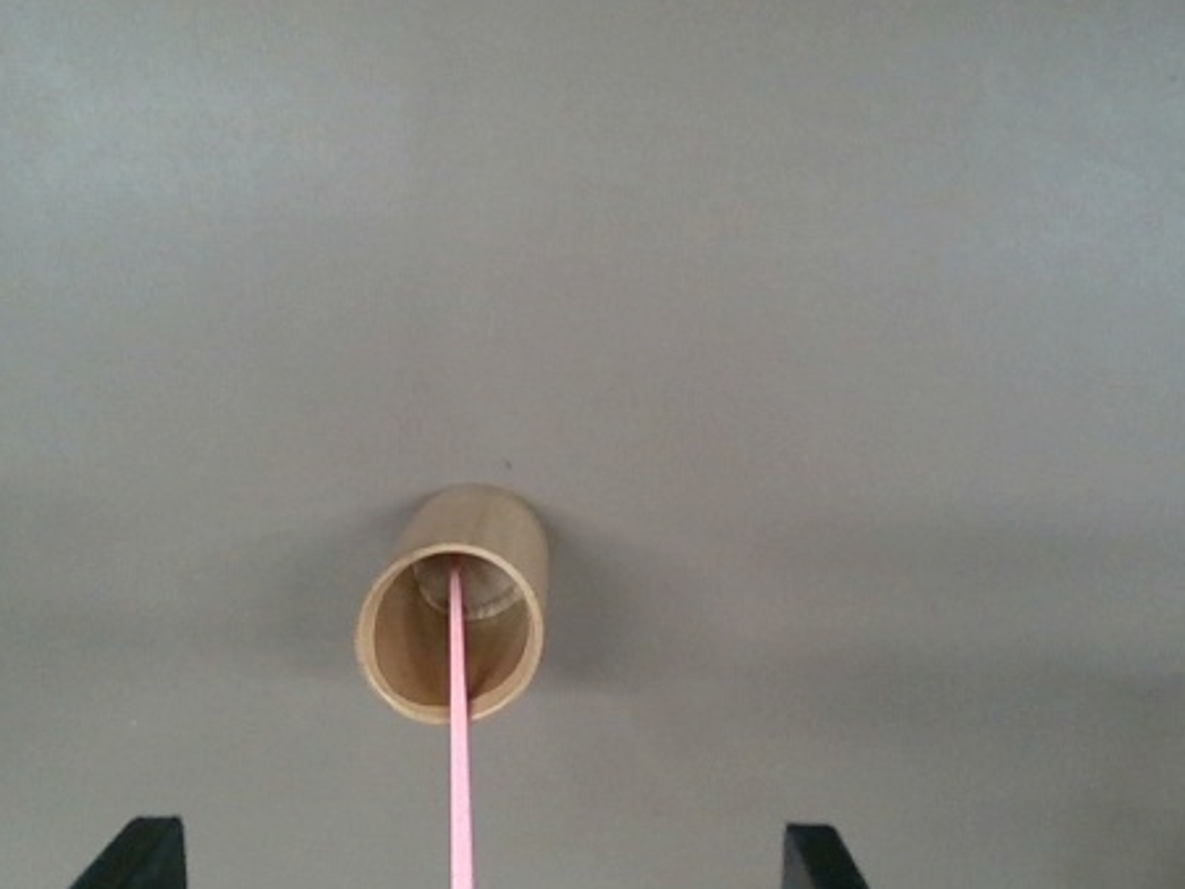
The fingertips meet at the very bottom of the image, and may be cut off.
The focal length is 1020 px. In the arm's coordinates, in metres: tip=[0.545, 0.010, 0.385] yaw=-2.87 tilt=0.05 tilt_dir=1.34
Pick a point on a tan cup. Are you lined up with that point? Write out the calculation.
Tan cup: at (481, 533)
Going straight down, the gripper lands at: (553, 473)
Gap right in the image ≈ -0.029 m
Gap up in the image ≈ -0.012 m
Image right, in the arm's axes = (cos(yaw), sin(yaw)) = (cos(-2.87), sin(-2.87)) = (-0.963, -0.268)
Image up, in the arm's axes = (-sin(yaw), cos(yaw)) = (0.268, -0.963)
Move = gap right × image right + gap up × image up = -0.029 × (-0.963, -0.268) + (-0.012) × (0.268, -0.963) = (0.025, 0.019) m
Goal = tip + move = (0.545, 0.010) + (0.025, 0.019) = (0.570, 0.029) m
Distance to move = √(0.025² + 0.019²) = 0.031 m
Lined up (within 0.02 m)? 0.031 ≥ 0.02, so no
